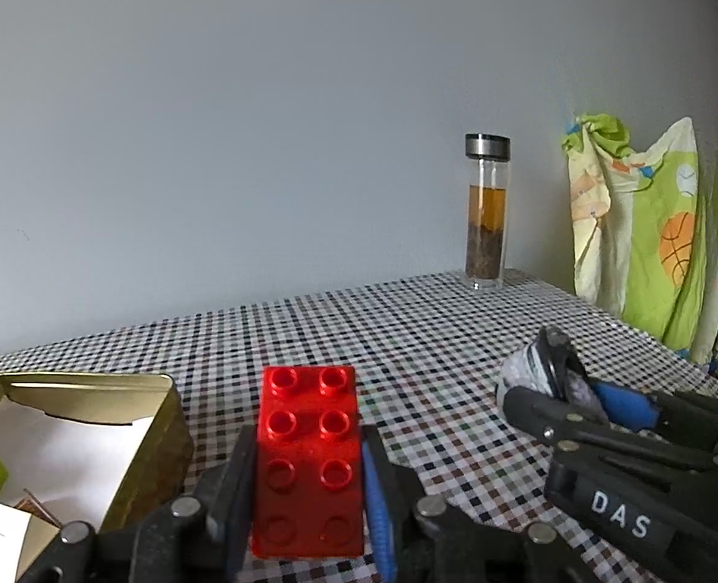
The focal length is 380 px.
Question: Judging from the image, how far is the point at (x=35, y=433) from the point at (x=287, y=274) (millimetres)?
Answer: 342

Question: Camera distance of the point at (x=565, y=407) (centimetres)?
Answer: 12.8

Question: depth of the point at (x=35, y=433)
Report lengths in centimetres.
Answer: 18.7

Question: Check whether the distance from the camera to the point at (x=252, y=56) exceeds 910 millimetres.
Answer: No

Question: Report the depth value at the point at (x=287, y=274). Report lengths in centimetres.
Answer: 46.7

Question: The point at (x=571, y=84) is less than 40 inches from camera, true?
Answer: Yes

